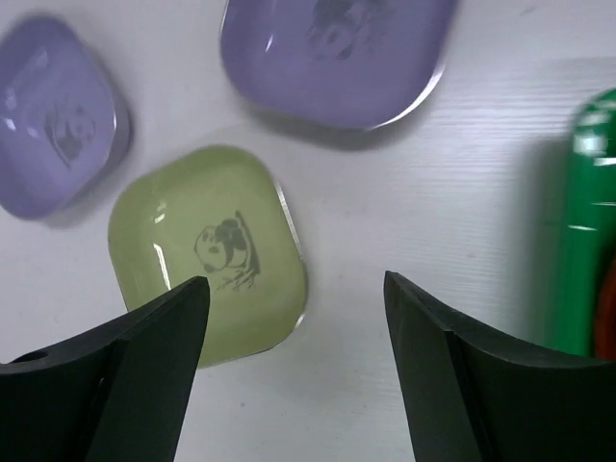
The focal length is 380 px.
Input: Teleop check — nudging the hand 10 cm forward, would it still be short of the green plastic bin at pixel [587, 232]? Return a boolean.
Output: false
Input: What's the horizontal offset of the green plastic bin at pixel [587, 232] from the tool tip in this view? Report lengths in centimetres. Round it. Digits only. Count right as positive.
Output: +16
